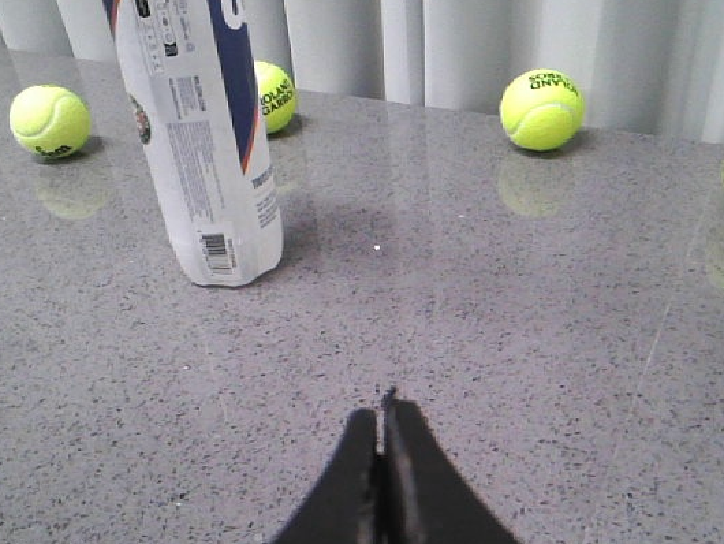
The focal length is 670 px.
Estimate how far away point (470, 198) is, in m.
0.527
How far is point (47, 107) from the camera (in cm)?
60.3
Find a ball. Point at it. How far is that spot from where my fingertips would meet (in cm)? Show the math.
Where the fingertips would meet: pixel (390, 456), depth ≈ 11.7 cm
Ball: pixel (543, 103), depth ≈ 55.1 cm
Ahead = object depth - fingertip depth = 55.1 - 11.7 = 43.4 cm
Right of the fingertips ≈ 13.6 cm
Down from the fingertips ≈ -16.9 cm
Total distance = √(ahead² + right² + down²) = √(43.4² + 13.6² + (-16.9)²) = 48.5 cm
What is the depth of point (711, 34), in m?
0.567
